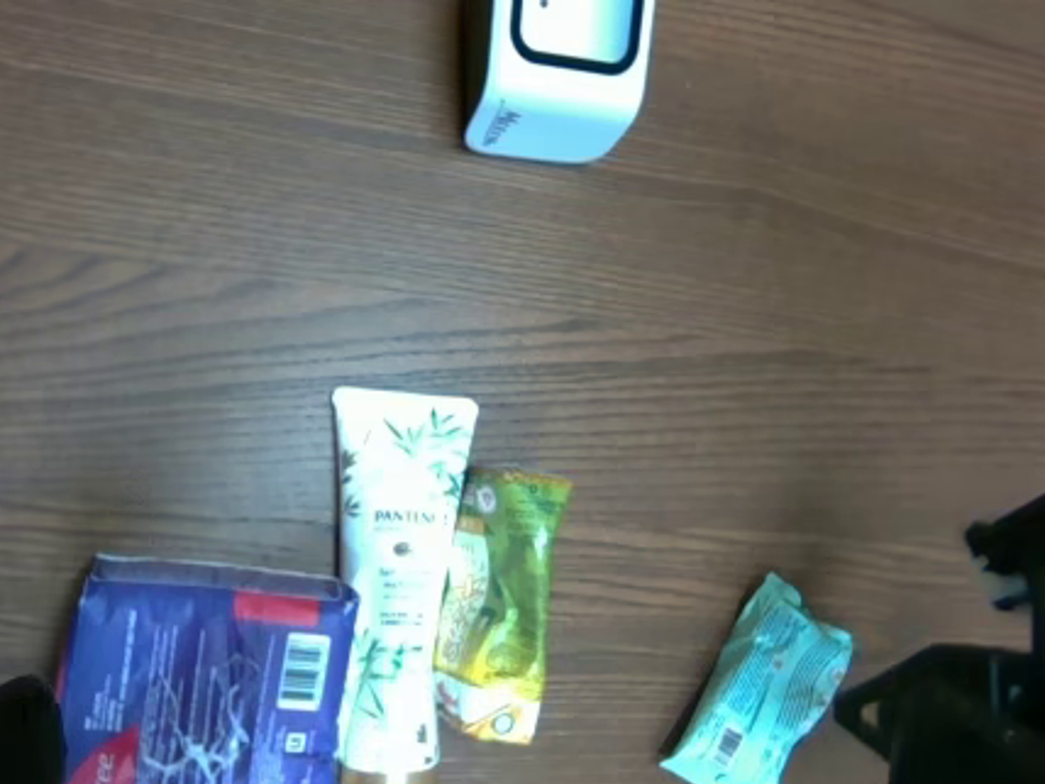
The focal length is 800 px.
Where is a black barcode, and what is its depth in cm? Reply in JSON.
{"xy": [306, 655], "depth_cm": 35.0}
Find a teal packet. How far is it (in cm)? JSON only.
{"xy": [780, 672], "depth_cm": 46.3}
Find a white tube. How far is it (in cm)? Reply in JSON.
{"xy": [404, 431], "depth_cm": 41.2}
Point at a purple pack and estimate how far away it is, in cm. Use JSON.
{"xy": [203, 670], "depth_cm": 33.5}
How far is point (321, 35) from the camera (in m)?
0.432
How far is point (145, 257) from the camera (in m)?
0.396
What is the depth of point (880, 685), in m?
0.375
